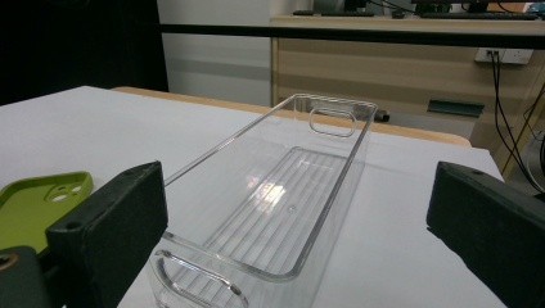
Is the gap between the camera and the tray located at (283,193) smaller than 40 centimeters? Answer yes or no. yes
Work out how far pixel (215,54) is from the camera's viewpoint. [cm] around 165 centimeters
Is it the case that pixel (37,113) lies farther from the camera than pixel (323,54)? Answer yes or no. no
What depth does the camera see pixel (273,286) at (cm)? around 11 centimeters
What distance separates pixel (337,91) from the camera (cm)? around 148 centimeters
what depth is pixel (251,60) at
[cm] around 157 centimeters
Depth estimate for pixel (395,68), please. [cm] around 131 centimeters
